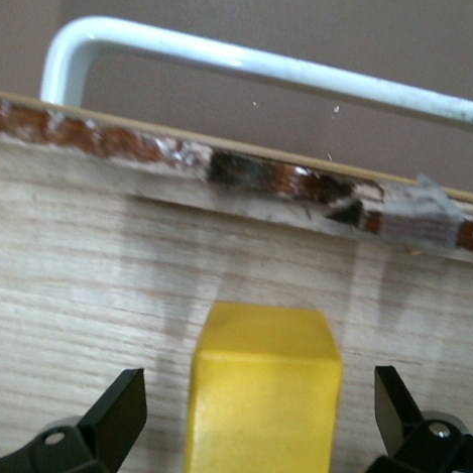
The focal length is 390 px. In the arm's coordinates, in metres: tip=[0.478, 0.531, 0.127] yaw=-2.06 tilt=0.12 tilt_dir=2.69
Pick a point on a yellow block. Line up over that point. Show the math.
Yellow block: at (266, 367)
Spot straight below the gripper: (260, 374)
Offset right in the picture ≈ 0.005 m
Offset up in the picture ≈ 0.027 m
Picture right, in the arm's axes = (cos(yaw), sin(yaw)) = (cos(-2.06), sin(-2.06)) = (-0.470, -0.883)
Picture up, in the arm's axes = (-sin(yaw), cos(yaw)) = (0.883, -0.470)
Move = offset right × picture right + offset up × picture up = 0.005 × (-0.470, -0.883) + 0.027 × (0.883, -0.470) = (0.021, -0.017) m
Target = tip + move = (0.478, 0.531) + (0.021, -0.017) = (0.499, 0.514) m
Distance to move = √(0.021² + (-0.017)²) = 0.027 m
Lined up already (within 0.02 m)? 0.027 ≥ 0.02, so no
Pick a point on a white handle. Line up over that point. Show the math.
White handle: at (85, 38)
Spot straight below the gripper: (260, 374)
Offset right in the picture ≈ -0.050 m
Offset up in the picture ≈ 0.128 m
Picture right, in the arm's axes = (cos(yaw), sin(yaw)) = (cos(-2.06), sin(-2.06)) = (-0.470, -0.883)
Picture up, in the arm's axes = (-sin(yaw), cos(yaw)) = (0.883, -0.470)
Move = offset right × picture right + offset up × picture up = -0.050 × (-0.470, -0.883) + 0.128 × (0.883, -0.470) = (0.137, -0.016) m
Target = tip + move = (0.478, 0.531) + (0.137, -0.016) = (0.615, 0.515) m
Distance to move = √(0.137² + (-0.016)²) = 0.138 m
Lined up already (within 0.02 m)? 0.138 ≥ 0.02, so no
